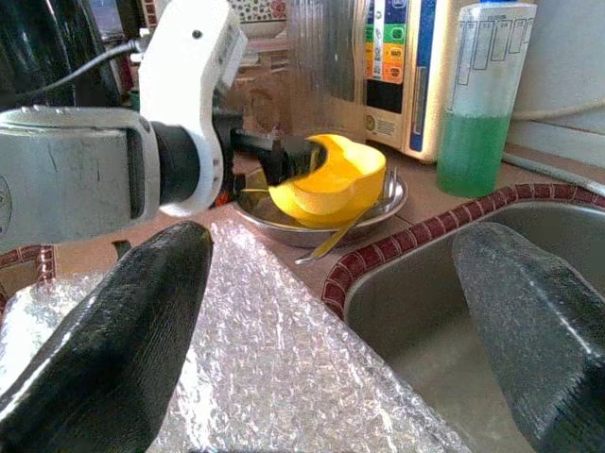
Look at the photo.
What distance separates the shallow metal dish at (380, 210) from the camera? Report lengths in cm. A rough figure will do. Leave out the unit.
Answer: 32
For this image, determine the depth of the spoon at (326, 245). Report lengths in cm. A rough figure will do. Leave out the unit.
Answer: 30
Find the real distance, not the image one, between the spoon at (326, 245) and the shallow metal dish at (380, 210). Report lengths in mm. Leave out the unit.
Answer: 59
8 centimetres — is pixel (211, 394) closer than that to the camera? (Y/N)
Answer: N.
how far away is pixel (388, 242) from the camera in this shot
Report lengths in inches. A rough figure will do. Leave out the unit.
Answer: 13
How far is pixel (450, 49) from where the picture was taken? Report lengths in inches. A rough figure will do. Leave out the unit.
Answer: 14
